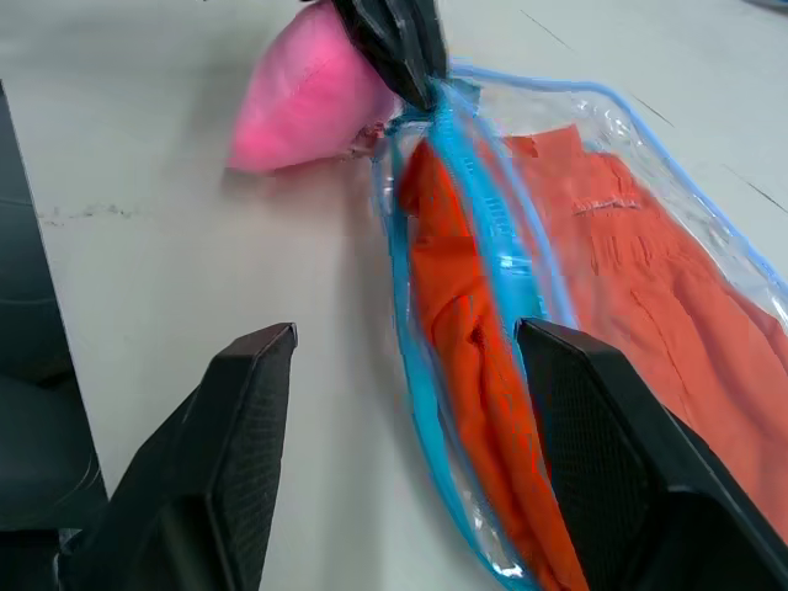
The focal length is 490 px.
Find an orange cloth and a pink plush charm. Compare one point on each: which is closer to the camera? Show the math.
Orange cloth: pixel (649, 294), depth: about 22.9 cm
Pink plush charm: pixel (315, 95), depth: about 20.0 cm
Depths: 20.0 < 22.9
Closer: pink plush charm
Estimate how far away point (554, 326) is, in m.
0.095
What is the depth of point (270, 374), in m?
0.081
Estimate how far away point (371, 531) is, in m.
0.163
